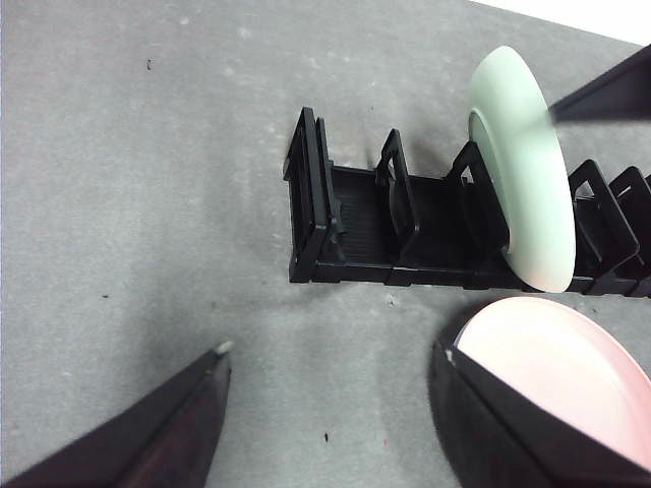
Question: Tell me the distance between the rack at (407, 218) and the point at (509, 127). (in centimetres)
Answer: About 9.6 cm, straight-line.

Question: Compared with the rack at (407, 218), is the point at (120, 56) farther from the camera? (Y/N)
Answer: Y

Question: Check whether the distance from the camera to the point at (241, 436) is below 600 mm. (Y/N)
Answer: Y

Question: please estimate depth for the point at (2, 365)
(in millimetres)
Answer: Approximately 283 mm.

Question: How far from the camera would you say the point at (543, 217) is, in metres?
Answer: 0.301 m from the camera.

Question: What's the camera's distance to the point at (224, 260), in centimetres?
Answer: It's roughly 36.4 cm from the lens.

